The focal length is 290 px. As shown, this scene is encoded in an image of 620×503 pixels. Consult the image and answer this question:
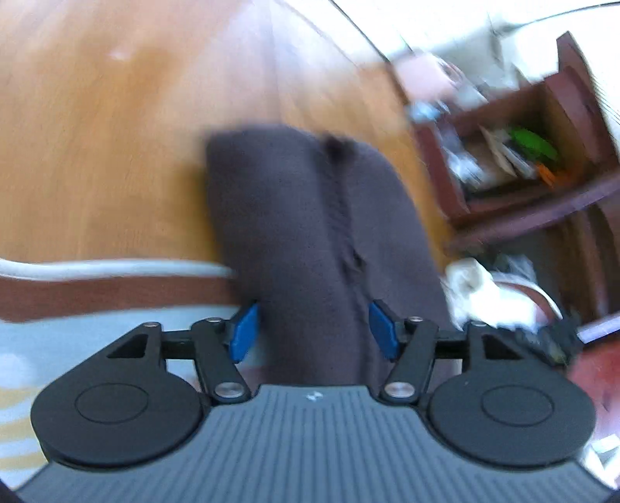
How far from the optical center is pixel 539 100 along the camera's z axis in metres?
0.699

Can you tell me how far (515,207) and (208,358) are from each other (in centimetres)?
96.2

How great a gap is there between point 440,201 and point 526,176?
0.377 metres

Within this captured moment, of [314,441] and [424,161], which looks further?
[424,161]

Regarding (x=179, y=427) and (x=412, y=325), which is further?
(x=412, y=325)

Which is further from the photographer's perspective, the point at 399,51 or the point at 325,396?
the point at 399,51

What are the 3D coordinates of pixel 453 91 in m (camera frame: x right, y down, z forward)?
(0.537, -0.578, 0.894)

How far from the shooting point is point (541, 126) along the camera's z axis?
800 millimetres

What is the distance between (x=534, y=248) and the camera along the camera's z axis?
33.20 inches

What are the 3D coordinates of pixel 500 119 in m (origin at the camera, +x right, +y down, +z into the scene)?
(0.688, -0.451, 0.821)

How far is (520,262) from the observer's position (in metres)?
0.792

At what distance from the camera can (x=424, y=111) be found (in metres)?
0.896

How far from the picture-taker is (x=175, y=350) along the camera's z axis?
0.085m

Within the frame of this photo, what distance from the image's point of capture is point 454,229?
2.709 ft

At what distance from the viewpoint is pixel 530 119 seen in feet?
2.598

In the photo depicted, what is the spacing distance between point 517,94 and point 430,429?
42.57 inches

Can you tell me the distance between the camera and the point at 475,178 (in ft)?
2.876

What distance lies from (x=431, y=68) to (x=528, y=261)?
31.70 inches

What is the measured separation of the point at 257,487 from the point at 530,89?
3.727 ft

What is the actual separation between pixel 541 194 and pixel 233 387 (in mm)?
976

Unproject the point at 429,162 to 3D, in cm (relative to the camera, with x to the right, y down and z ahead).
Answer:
(37.3, -25.5, 84.0)

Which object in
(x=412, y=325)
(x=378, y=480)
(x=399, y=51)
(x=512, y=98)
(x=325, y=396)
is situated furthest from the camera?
(x=399, y=51)

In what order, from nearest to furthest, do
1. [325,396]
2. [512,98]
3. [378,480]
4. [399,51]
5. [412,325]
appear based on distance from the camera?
[378,480], [325,396], [412,325], [512,98], [399,51]
